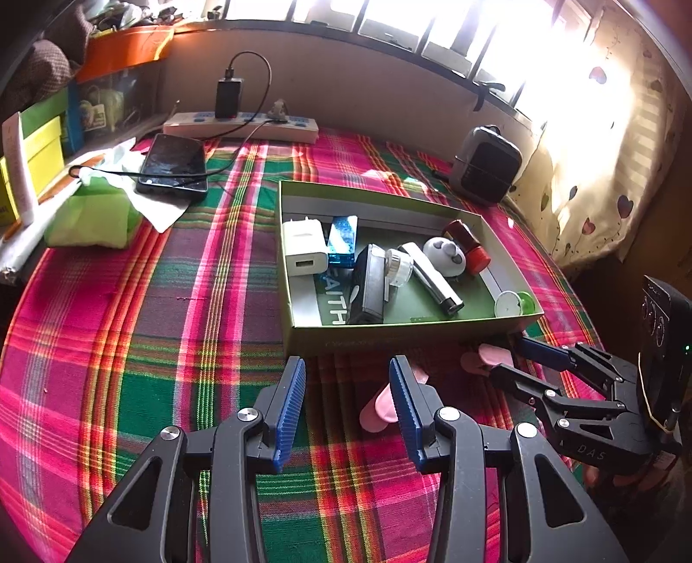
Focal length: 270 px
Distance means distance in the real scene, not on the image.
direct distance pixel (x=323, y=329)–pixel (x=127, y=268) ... 16.1 cm
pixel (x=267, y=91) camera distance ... 39.4 cm
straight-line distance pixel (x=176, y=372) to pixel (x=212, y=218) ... 14.1 cm
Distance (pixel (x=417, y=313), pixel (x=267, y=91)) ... 50.0 cm
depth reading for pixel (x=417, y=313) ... 20.5 cm
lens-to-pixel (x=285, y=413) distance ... 8.0 cm
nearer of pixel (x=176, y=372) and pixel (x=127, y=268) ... Pixel (x=176, y=372)
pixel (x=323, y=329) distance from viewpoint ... 13.3 cm
